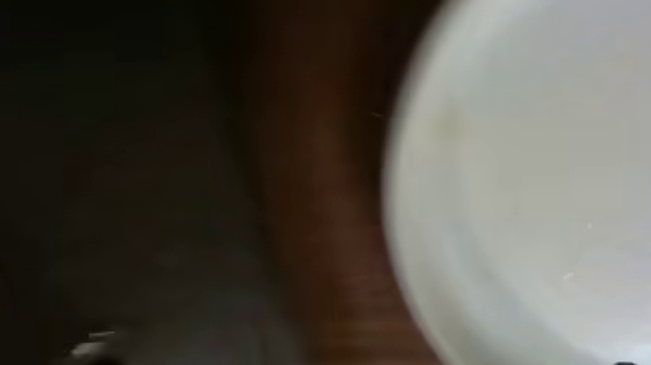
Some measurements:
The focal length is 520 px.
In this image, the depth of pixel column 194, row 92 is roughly 21 centimetres.
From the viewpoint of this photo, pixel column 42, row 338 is 26 centimetres away.
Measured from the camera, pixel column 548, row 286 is 18 centimetres away.
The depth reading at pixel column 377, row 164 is 20 centimetres.
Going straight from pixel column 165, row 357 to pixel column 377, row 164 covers 14 centimetres.
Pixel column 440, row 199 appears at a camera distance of 18 centimetres.
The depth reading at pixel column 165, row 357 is 24 centimetres.
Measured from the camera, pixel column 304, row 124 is 20 centimetres away.
